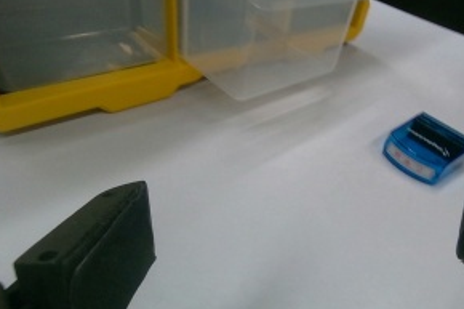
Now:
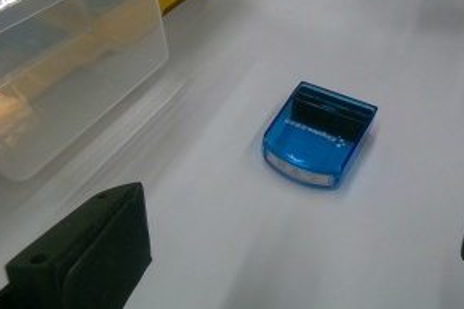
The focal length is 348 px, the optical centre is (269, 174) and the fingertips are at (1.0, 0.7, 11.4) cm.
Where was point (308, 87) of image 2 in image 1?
[427, 117]
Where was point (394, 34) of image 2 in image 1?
out of view
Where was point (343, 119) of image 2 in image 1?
[449, 141]
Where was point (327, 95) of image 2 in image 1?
[440, 125]
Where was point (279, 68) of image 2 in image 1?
[402, 105]
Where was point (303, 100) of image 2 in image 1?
[422, 122]
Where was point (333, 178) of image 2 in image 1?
[434, 173]
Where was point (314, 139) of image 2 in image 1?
[427, 145]
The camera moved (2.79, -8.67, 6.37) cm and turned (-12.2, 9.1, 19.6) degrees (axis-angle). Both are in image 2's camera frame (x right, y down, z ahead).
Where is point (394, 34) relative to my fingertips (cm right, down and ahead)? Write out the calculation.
In image 1: out of view, so can't triangulate
Depth ≈ 29.4 cm
Right of the camera ≈ 10.7 cm
Down from the camera ≈ -11.9 cm
Offset = (right, down, depth) - fingertips = (10.7, -11.9, 29.4) - (1.0, 0.7, 11.4) = (9.7, -12.6, 18.0) cm
Between the fingers? no
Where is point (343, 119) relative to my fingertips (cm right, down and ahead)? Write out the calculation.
In image 1: (449, 141)
Lens distortion: small
With the camera's turn undone = (449, 141) rotated by (12.2, -9.1, -19.6) degrees = (360, 19)
Shift in y = 19 - 119 = -100 px
Pixels from centre = 19 - 174 = -155 px
Depth = (focal length * move down - pixels from centre * move ahead) / shift = (348 * (-8.67) - (-155) * 6.37) / (-100) = (-3017.16 - (-987.35)) / (-100) = -2029.81 / (-100) = 20.3 cm
Right of the camera = (x - centre x) * depth / focal length = (343 - 269) * 20.3 / 348 = 4.3 cm
Down from the camera = (y - centre y) * depth / focal length = (119 - 174) * 20.3 / 348 = -3.2 cm
Offset = (right, down, depth) - fingertips = (4.3, -3.2, 20.3) - (1.0, 0.7, 11.4) = (3.3, -3.9, 8.9) cm
Between the fingers? no
